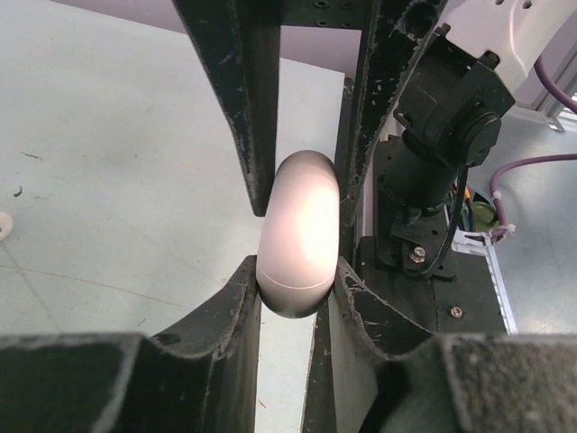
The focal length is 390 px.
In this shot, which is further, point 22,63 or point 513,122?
point 513,122

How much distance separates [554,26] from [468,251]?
0.189 meters

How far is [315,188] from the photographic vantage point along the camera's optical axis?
0.412 feet

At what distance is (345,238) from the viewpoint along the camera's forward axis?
355 millimetres

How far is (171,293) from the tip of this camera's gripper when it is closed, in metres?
0.159

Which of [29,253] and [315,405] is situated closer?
[315,405]

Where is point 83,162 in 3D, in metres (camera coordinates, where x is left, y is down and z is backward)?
(0.183, -0.048, -0.354)

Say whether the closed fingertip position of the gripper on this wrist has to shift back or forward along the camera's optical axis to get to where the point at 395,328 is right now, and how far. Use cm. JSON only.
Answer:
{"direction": "back", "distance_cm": 7.0}

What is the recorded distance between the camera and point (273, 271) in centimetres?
10.9

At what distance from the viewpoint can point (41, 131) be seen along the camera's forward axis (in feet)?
1.227

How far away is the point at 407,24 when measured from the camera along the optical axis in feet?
0.313

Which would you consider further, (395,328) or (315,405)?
(315,405)

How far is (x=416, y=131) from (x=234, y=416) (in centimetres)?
27.8

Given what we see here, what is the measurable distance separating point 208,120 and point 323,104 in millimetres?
157

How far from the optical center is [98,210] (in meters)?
0.319

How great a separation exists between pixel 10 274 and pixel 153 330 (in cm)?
10.7

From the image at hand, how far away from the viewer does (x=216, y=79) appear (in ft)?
0.377

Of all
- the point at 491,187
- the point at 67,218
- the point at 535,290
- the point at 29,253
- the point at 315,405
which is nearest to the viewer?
the point at 315,405

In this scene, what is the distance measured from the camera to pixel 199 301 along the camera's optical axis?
0.911ft

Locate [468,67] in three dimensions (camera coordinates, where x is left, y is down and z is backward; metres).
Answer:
(-0.128, -0.106, -0.268)

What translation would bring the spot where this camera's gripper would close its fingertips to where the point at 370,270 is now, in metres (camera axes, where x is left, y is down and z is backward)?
(-0.064, 0.026, -0.168)

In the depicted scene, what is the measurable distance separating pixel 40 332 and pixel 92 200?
0.117 metres

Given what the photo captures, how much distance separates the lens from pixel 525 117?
0.575 meters

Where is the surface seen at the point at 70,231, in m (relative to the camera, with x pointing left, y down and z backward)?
(0.165, 0.011, -0.300)

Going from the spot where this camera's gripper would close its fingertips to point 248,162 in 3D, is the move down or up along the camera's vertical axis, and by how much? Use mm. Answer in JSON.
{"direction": "up", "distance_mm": 36}

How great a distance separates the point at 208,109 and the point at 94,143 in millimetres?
130

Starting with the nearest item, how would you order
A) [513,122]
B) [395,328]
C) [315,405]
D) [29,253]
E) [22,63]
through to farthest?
[395,328]
[315,405]
[29,253]
[22,63]
[513,122]
